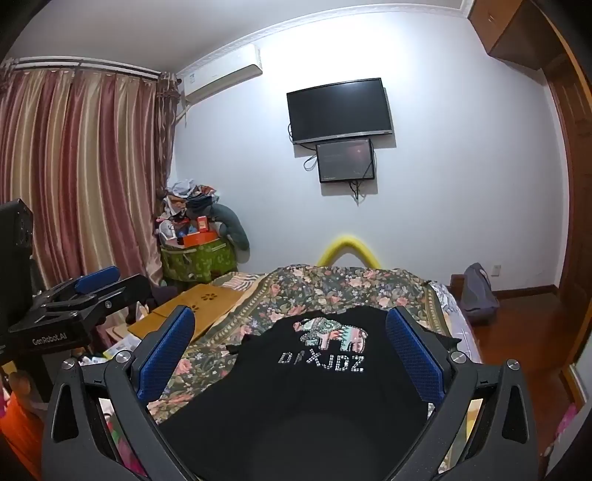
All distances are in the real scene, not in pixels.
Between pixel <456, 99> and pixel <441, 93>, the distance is 12.5 cm.
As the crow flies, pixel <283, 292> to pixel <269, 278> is 11.4 cm.
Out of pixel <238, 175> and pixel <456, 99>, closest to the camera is pixel <456, 99>.
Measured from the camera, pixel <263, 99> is 164.1 cm away.
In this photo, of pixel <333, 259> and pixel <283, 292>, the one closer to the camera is pixel <283, 292>.
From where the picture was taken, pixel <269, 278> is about 101.2 cm away.
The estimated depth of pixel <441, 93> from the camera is 110.9 cm.
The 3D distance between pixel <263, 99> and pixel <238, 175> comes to 71.0 cm.
